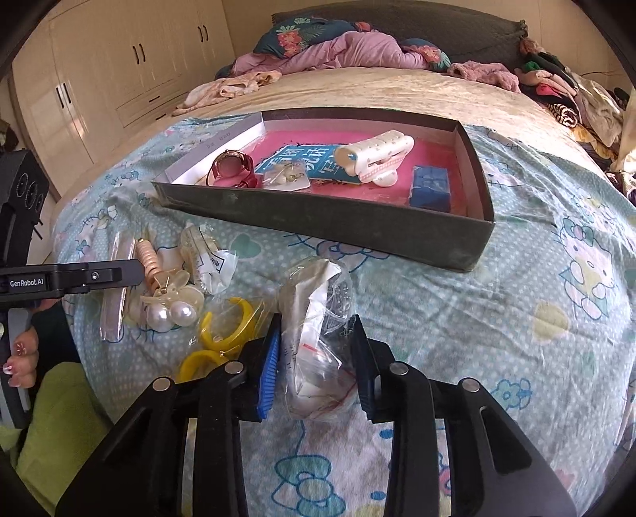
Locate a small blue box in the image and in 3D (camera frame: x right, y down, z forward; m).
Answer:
(431, 187), at (0.081, -0.052, 0.152)

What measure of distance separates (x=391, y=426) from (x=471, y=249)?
0.11 m

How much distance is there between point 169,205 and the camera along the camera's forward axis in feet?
0.71

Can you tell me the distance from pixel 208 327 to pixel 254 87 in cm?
104.8

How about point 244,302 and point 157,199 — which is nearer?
point 244,302

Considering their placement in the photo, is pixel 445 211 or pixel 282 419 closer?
pixel 282 419

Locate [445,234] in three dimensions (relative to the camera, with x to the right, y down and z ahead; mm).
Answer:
(74, -15, 125)

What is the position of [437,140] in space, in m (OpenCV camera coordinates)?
(0.159, -0.158, 0.263)

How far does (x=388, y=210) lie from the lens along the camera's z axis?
0.423ft

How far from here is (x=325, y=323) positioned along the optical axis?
0.325 ft

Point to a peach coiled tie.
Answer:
(147, 259)

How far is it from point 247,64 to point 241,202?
1.45 meters

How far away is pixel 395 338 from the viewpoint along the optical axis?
0.408 ft

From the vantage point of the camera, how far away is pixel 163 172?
0.724ft

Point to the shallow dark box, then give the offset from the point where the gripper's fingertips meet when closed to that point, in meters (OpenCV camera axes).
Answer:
(318, 223), offset (0.001, -0.061, 0.030)

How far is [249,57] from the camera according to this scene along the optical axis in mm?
1017

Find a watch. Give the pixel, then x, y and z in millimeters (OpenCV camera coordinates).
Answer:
(231, 167), at (-93, -103, 245)

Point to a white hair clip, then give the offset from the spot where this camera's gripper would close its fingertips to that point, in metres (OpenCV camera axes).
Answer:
[374, 155], offset (0.046, -0.121, 0.049)

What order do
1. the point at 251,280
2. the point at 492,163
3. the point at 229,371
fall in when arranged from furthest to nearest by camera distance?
1. the point at 492,163
2. the point at 251,280
3. the point at 229,371

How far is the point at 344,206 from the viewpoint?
13.9cm

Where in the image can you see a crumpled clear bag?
[318,338]

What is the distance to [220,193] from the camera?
170 millimetres

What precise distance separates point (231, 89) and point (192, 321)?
1080mm
